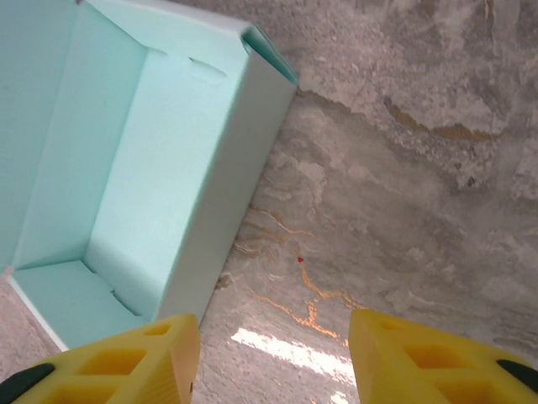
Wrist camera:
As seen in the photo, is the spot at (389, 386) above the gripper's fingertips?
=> no
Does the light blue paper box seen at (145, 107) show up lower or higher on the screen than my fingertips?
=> higher
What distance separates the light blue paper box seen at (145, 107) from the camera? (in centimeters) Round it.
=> 18
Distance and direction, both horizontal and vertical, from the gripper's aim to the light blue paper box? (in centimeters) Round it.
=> left 7 and up 4
